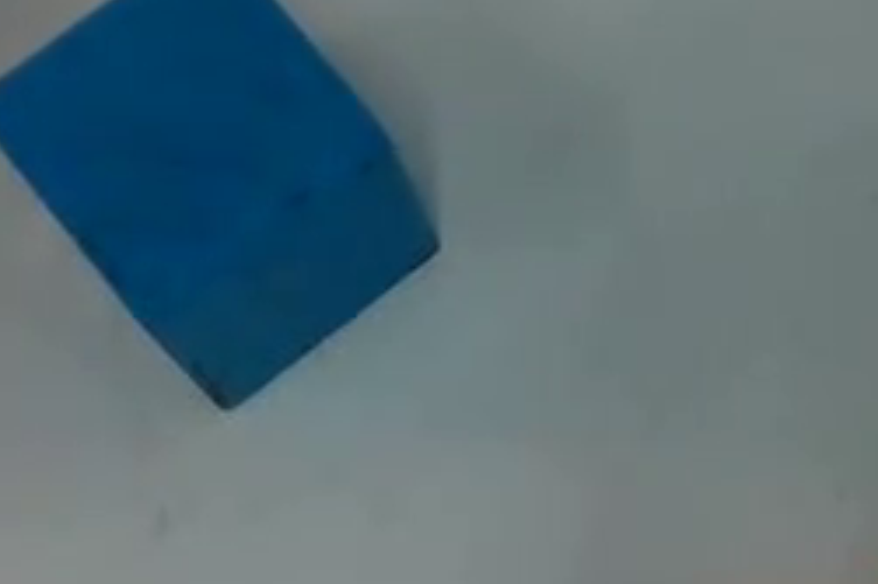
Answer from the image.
Question: Edge to edge, how wide is the blue cube near (x=183, y=131)?
A. 30 mm B. 65 mm
Answer: B

